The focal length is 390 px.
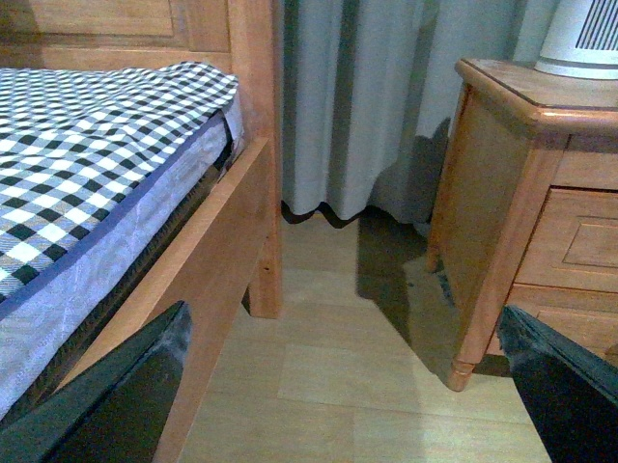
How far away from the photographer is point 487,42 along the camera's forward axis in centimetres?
83.6

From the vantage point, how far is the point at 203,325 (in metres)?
0.34

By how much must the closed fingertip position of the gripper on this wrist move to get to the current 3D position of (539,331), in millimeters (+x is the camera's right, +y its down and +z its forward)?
(44, 0, -14)

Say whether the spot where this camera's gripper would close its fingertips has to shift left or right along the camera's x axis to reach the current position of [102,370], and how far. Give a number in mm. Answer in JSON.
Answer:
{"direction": "left", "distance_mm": 48}

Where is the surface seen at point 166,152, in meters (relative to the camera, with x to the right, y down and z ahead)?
(-0.119, -0.071, 0.322)

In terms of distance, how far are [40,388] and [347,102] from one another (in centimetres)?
86.7

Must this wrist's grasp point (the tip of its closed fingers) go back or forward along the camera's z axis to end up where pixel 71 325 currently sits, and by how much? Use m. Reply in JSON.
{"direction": "forward", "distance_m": 0.117}

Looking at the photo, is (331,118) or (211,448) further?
(331,118)

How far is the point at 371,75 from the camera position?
88.6 centimetres

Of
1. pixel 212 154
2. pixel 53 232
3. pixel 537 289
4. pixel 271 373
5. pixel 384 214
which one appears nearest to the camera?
pixel 53 232

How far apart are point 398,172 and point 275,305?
51.1cm

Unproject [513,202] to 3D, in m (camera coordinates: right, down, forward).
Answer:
(0.248, -0.042, 0.464)

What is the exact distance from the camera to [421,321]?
801 mm

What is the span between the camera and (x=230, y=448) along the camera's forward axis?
0.57 meters

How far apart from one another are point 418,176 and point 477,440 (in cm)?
63.3

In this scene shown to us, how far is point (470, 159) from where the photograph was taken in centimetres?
64.7

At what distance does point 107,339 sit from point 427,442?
1.733ft

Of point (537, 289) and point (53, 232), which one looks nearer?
point (53, 232)

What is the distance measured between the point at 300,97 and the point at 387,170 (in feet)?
1.06

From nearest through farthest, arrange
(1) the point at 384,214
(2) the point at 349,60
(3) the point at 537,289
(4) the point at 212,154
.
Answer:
(4) the point at 212,154, (3) the point at 537,289, (2) the point at 349,60, (1) the point at 384,214

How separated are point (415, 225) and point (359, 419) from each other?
2.051 feet

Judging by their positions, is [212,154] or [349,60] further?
[349,60]

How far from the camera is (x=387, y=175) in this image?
108.4 centimetres

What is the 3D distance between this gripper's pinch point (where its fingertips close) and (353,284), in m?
0.81

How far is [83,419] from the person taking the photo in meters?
0.06

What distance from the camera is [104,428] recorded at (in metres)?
0.07

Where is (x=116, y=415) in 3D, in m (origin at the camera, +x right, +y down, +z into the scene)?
(-0.035, 0.033, 0.070)
